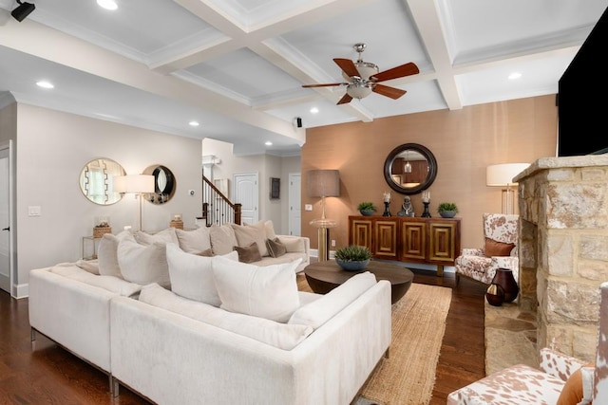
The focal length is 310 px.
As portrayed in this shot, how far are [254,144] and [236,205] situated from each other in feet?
4.64

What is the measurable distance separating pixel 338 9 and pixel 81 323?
2.92 m

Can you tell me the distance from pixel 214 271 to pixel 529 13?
340cm

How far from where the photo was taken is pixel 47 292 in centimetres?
232

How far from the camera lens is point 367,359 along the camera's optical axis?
186 cm

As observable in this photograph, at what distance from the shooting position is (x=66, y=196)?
4.27 meters

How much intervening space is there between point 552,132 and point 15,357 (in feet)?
21.3

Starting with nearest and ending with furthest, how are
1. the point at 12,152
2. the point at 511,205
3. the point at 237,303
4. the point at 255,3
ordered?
the point at 237,303
the point at 255,3
the point at 12,152
the point at 511,205

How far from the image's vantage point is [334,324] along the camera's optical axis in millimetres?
1502

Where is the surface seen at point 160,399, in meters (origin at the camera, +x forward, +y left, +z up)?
(1.64, 0.76, -1.04)

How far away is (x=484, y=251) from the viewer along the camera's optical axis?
13.6ft

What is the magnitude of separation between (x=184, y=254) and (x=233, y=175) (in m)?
7.09

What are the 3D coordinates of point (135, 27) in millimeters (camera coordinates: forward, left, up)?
(2848, 1551, 1617)

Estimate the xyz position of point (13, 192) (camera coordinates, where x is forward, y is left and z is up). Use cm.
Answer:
(386, 362, 13)

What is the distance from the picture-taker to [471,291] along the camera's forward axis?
156 inches

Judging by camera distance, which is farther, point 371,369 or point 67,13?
point 67,13

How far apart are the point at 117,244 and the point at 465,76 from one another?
4.37 meters

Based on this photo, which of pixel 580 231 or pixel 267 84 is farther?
pixel 267 84

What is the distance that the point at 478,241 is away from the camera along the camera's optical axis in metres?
4.90

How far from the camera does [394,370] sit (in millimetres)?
2193

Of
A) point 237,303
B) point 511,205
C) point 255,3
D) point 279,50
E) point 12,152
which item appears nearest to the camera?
point 237,303

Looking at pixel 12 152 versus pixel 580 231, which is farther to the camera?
pixel 12 152

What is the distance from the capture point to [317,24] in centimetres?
282
